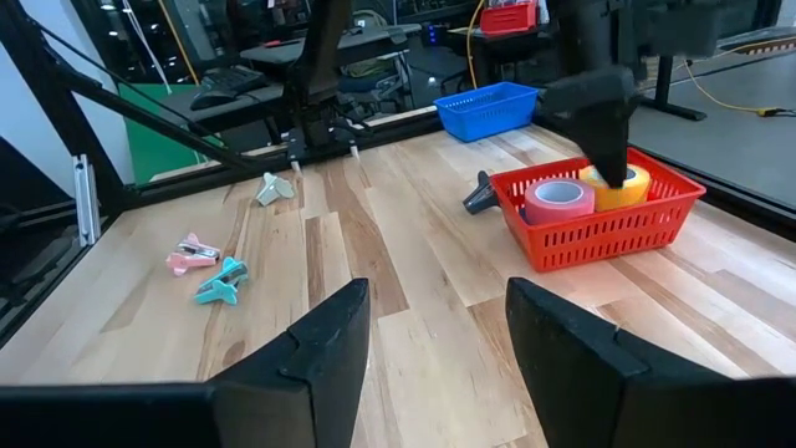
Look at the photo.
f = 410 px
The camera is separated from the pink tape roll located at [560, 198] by 0.369m.
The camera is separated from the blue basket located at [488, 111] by 0.659m.
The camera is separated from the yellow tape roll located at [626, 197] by 0.357m.
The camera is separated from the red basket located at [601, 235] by 0.341m.
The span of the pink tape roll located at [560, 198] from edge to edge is 0.058m.
